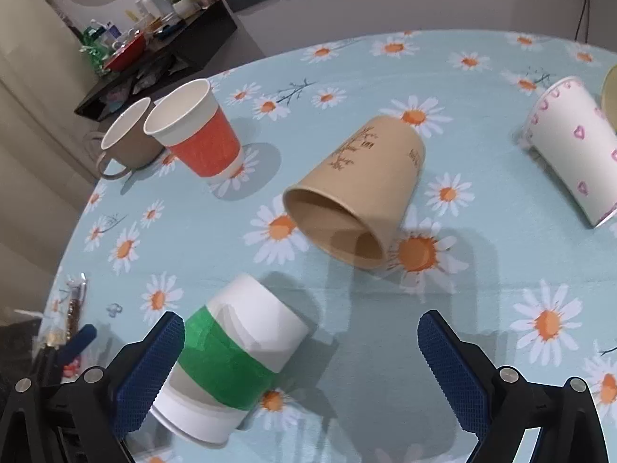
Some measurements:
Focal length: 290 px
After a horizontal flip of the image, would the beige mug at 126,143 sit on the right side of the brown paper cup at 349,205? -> yes
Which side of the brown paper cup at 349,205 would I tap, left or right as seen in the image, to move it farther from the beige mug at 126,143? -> left
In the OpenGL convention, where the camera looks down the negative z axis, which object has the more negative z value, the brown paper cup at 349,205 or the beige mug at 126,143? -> the beige mug
